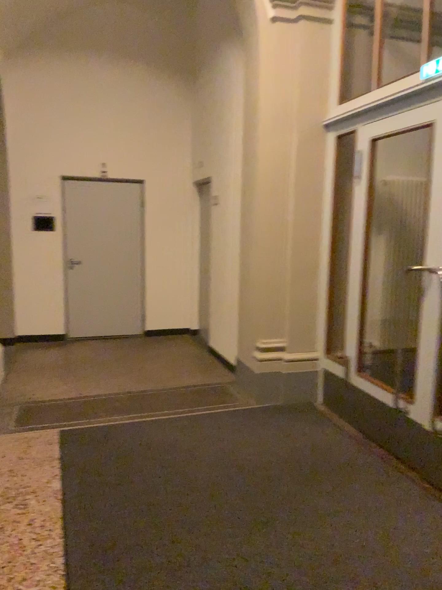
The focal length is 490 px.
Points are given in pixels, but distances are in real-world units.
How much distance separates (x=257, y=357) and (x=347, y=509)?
1621 mm

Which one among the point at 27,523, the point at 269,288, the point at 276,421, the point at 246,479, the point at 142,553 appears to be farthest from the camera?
the point at 269,288

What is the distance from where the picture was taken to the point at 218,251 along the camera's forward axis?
494 centimetres

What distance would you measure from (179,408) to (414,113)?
2.69 metres

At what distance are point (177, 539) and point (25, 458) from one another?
1.27 m

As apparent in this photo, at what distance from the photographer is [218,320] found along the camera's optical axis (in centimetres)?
499

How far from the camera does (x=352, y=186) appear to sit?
3969 mm

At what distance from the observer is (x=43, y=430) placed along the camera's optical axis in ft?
11.3

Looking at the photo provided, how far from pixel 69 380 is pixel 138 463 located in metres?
1.87

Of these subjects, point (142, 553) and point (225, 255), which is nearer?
point (142, 553)

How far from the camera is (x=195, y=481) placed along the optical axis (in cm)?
281

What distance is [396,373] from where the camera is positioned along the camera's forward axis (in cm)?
395

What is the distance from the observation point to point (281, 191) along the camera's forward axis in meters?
3.88

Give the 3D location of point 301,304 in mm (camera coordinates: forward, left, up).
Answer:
(4121, -685, -132)

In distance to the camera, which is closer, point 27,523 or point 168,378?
point 27,523

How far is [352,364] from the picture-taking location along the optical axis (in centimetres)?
383

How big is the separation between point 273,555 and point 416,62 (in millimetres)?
3802

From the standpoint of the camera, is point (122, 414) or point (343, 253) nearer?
point (122, 414)

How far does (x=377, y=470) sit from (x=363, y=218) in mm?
1888

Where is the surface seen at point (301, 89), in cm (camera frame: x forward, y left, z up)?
(388, -64, 157)

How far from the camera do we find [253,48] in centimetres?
416

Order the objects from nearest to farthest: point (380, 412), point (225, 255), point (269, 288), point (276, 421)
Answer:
point (380, 412), point (276, 421), point (269, 288), point (225, 255)

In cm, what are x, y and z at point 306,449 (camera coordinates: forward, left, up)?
(323, -57, -106)
